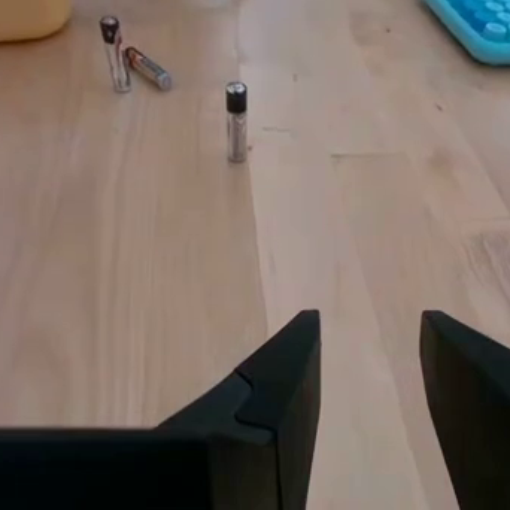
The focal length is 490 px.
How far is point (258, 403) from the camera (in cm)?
6.4
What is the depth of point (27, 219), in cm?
22.0
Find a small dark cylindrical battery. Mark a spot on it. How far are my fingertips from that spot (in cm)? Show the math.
Where the fingertips would meet: pixel (373, 326), depth: about 10.9 cm
Small dark cylindrical battery: pixel (237, 93), depth: about 23.7 cm
Ahead = object depth - fingertip depth = 23.7 - 10.9 = 12.8 cm
Right of the fingertips: about -5.4 cm
Down from the fingertips: about -9.2 cm
Distance = sqrt(ahead^2 + right^2 + down^2) = sqrt(12.8^2 + (-5.4)^2 + (-9.2)^2) = 16.7 cm
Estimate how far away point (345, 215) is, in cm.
24.9
